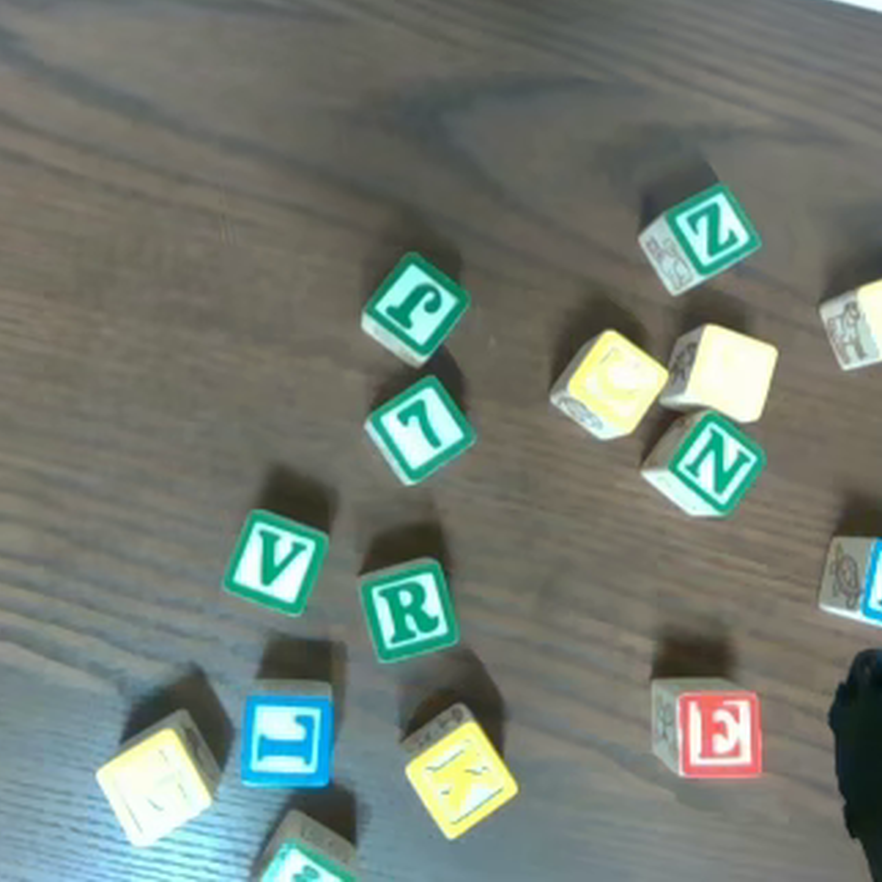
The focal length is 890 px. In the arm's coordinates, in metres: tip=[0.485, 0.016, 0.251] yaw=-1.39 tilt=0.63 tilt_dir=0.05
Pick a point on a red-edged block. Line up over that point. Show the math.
Red-edged block: at (708, 743)
Going straight down, the gripper lands at: (334, 584)
Error right in the picture ~ 0.135 m
Error up in the picture ~ -0.055 m
Picture right, in the arm's axes = (cos(yaw), sin(yaw)) = (cos(-1.39), sin(-1.39)) = (0.180, -0.984)
Picture up, in the arm's axes = (-sin(yaw), cos(yaw)) = (0.984, 0.180)
Move = error right * picture right + error up * picture up = 0.135 * (0.180, -0.984) + (-0.055) * (0.984, 0.180) = (-0.030, -0.143) m
Goal = tip + move = (0.485, 0.016) + (-0.030, -0.143) = (0.455, -0.127) m
Length of the move = sqrt((-0.030)**2 + (-0.143)**2) = 0.146 m
Lined up before the move (within 0.02 m)? 0.146 >= 0.02, so no
